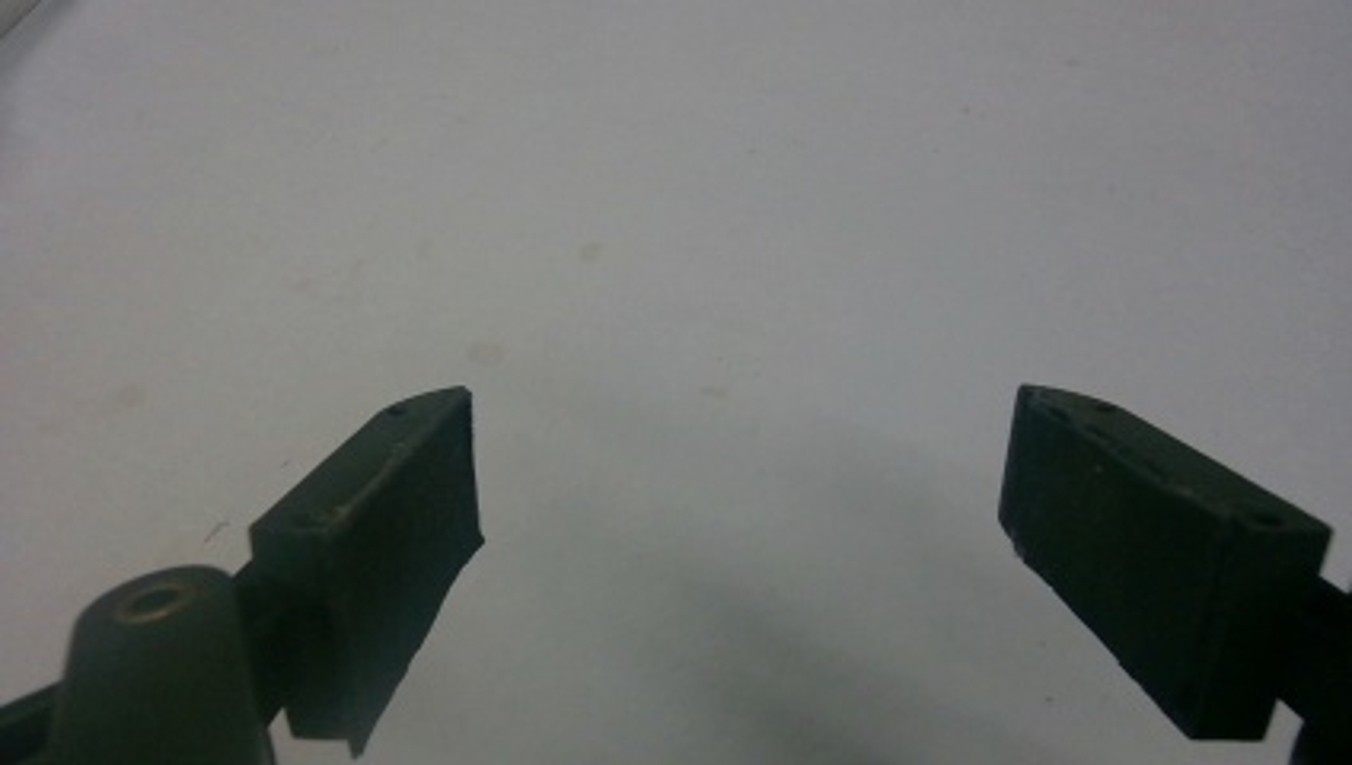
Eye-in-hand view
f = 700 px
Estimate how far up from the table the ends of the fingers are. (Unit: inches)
1.7 inches

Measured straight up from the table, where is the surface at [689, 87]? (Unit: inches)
0.0 inches

